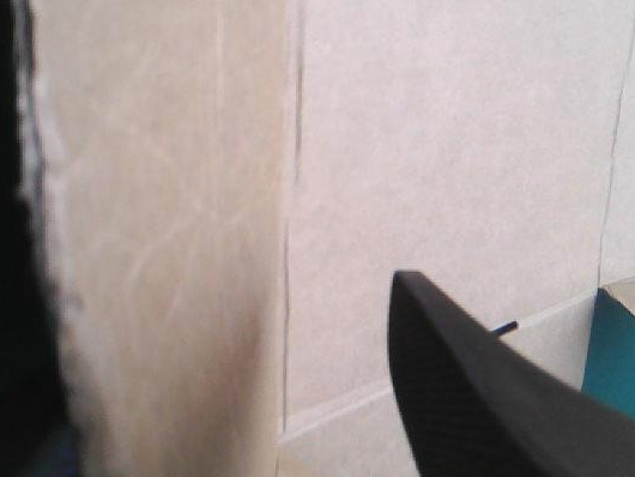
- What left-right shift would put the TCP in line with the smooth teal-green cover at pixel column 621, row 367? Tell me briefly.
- My estimate is 15.9 cm to the right.
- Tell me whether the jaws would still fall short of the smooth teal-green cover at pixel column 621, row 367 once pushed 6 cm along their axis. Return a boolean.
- true
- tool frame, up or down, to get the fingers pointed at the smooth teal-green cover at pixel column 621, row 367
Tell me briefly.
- Move down.
